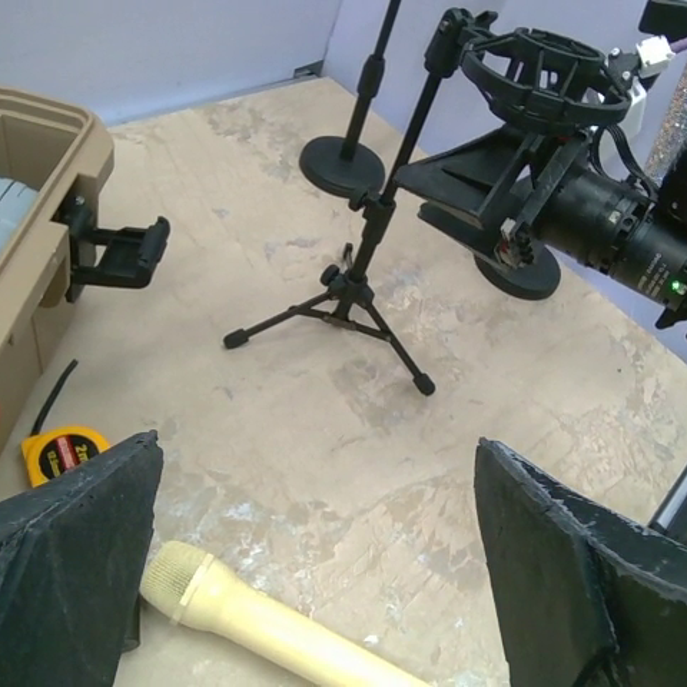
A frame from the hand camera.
Query: What's the remaining forward stroke to the tripod stand seen at column 352, row 272 in cm? Roughly is fine.
Result: About 34 centimeters.
Query: Current distance from fingertips to the cream microphone in cm? Roughly is fine.
Result: About 28 centimeters.
Query: Which way should I jog the tool to line it up with the yellow tape measure seen at column 57, row 450, left or right?
Result: Left.
Query: does the gripper need to shift left to line up with the tripod stand seen at column 352, row 272
Yes or no?
Result: No.
Query: From the tips of the fingers, how far forward along the approach axis is the yellow tape measure seen at column 57, row 450 in cm? Roughly is fine.
Result: About 16 centimeters.
